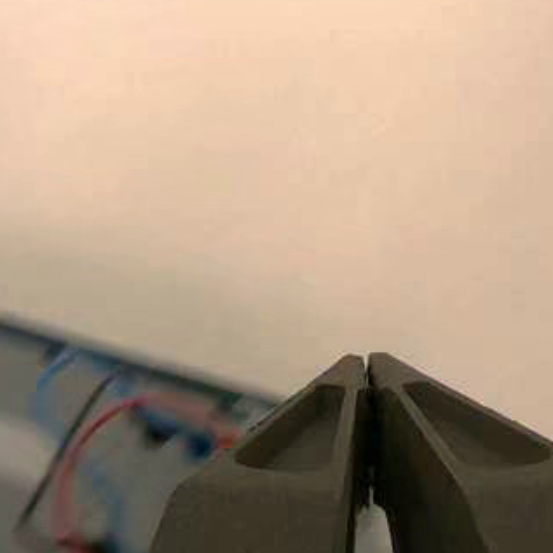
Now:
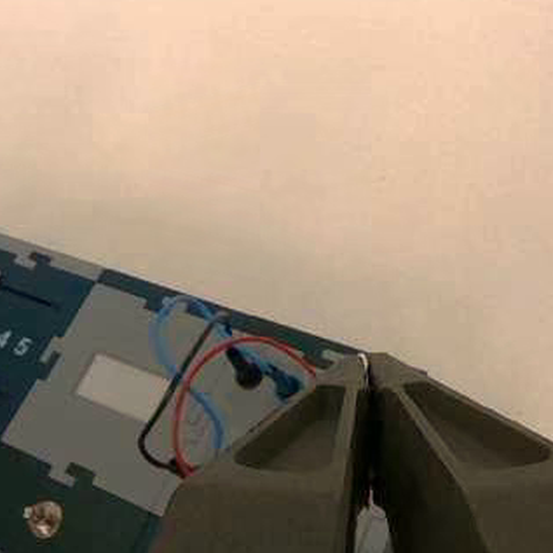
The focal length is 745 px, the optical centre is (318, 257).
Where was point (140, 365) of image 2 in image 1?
[37, 426]
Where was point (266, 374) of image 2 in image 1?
[173, 432]
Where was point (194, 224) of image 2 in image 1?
[107, 259]
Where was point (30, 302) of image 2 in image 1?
out of view
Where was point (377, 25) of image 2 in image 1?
[300, 41]
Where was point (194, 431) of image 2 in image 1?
[89, 504]
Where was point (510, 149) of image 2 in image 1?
[440, 170]
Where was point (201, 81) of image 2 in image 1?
[115, 104]
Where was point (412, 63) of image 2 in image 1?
[337, 81]
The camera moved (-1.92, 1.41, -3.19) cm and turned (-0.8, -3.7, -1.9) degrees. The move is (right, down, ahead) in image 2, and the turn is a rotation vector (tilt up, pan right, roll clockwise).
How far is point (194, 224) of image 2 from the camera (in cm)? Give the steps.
In image 1: (107, 259)
Lens distortion: small
With the camera's turn undone = (107, 259) rotated by (0.8, 3.7, 1.9) degrees = (158, 243)
Disparity in x = 158 - 194 = -36 px
Pixels from centre = 158 - 318 = -160 px
Depth = (focal length × move right - pixels from centre × move ahead) / disparity = (745 × (-1.92) - (-160) × (-3.19)) / (-36) = (-1430.4 - 510.4) / (-36) = -1940.8 / (-36) = 53.9 cm
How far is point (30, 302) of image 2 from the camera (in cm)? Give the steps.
In image 1: out of view, so can't triangulate
Estimated depth ≈ 42.7 cm
